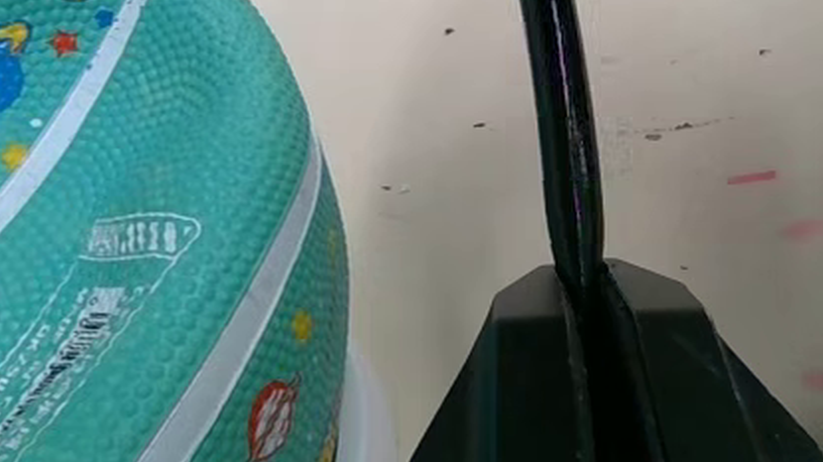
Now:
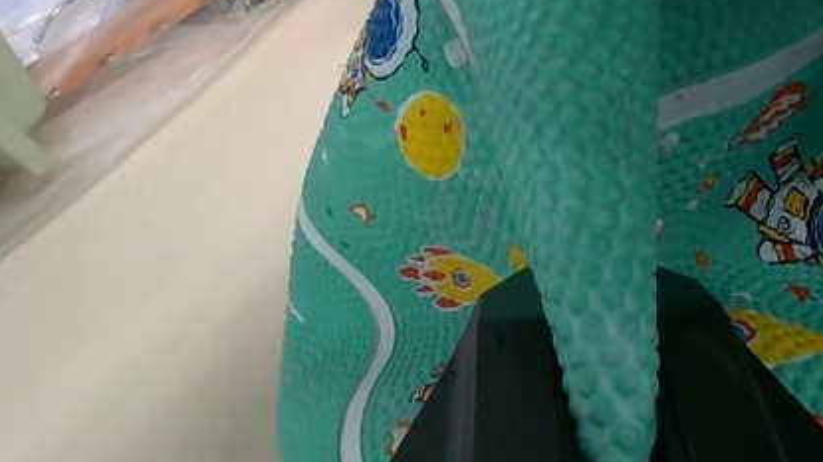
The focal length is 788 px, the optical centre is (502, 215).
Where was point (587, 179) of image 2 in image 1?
moved
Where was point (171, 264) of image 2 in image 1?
out of view
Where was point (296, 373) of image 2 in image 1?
out of view
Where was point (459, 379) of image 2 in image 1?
on the gripper
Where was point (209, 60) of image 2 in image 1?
out of view
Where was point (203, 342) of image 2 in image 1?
out of view
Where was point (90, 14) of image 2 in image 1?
out of view
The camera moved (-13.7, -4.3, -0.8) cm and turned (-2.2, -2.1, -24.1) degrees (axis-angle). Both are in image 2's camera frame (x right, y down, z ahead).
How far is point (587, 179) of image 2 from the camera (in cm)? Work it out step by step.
Match in image 1: it moved, so can't triangulate
Depth: about 6.7 cm
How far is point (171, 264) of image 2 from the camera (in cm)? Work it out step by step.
Match in image 1: out of view, so can't triangulate
Depth: about 29.7 cm
